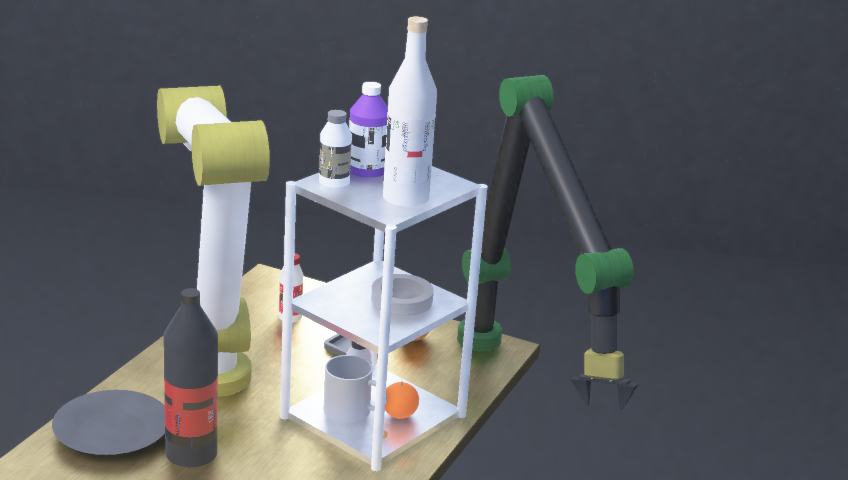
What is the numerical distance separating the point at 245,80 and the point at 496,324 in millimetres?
2637

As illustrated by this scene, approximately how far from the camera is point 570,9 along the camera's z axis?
16.517 ft

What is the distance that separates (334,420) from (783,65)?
3.037m

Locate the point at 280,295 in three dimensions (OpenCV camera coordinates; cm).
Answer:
(-28.6, 11.0, 285.9)

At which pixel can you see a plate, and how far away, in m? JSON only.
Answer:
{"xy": [110, 422], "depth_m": 2.512}

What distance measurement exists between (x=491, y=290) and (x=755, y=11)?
258.7cm

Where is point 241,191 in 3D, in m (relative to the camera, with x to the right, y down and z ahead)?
(-0.300, -0.080, 2.361)

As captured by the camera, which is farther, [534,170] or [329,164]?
[534,170]

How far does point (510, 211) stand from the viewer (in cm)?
267.7

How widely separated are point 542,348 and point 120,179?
1824 mm

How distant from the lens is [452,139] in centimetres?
528.6

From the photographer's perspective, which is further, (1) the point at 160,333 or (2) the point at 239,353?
(1) the point at 160,333

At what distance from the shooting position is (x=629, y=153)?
525.3cm

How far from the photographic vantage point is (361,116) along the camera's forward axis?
7.759 ft

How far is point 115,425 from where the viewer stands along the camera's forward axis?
250.5 cm

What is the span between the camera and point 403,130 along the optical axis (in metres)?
2.261

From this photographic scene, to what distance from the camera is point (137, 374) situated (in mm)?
2664
